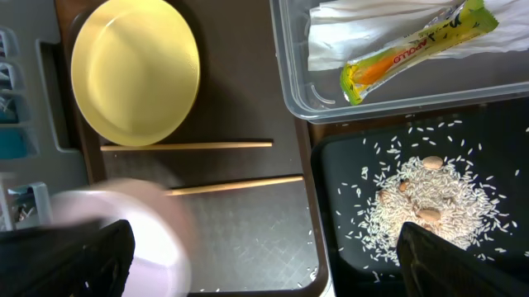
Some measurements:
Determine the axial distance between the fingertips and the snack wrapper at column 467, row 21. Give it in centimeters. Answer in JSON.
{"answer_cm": 18.1}
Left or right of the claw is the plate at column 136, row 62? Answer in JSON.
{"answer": "left"}
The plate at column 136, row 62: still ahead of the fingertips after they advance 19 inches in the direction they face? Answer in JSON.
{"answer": false}
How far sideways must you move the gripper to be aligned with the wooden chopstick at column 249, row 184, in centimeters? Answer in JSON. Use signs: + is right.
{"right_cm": -1.7}
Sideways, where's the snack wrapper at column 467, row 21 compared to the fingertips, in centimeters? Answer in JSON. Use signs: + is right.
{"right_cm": 17.4}
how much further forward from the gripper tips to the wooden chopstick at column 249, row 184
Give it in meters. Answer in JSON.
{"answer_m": 0.201}
